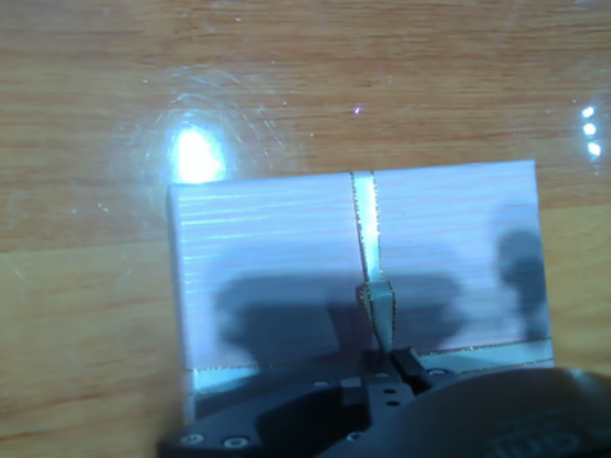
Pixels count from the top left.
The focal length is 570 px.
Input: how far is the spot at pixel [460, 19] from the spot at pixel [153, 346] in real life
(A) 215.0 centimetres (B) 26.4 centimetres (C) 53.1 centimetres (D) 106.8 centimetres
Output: B
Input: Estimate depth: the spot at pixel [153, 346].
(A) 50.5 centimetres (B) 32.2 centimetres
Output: B
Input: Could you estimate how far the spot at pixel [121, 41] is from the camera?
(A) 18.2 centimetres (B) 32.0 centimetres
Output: B
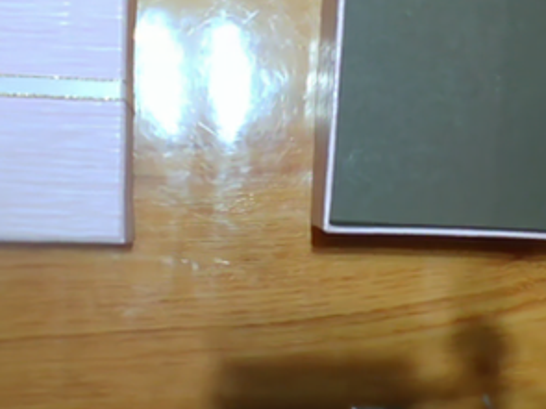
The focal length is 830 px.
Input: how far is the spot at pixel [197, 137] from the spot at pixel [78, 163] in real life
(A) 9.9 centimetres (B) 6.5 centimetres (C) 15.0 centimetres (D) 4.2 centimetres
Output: B
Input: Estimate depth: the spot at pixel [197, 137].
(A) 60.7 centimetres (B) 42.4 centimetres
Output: B
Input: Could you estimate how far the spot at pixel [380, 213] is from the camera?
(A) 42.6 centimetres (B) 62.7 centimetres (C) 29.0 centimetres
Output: A
